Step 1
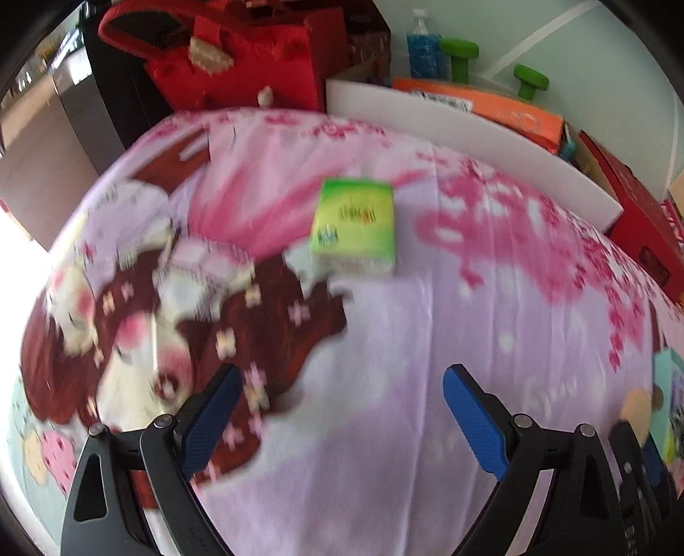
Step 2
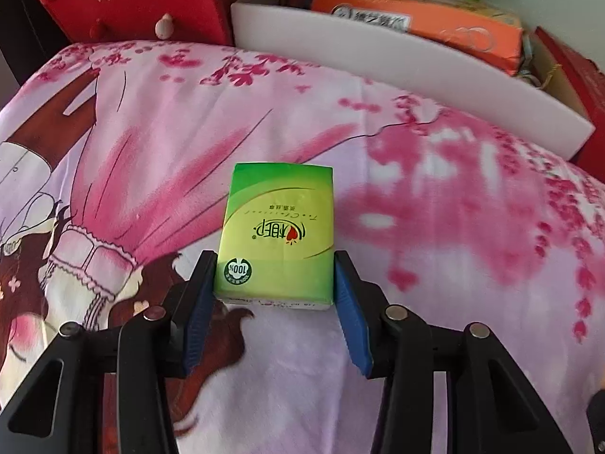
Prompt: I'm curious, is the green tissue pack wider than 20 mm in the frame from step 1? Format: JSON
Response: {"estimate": true}

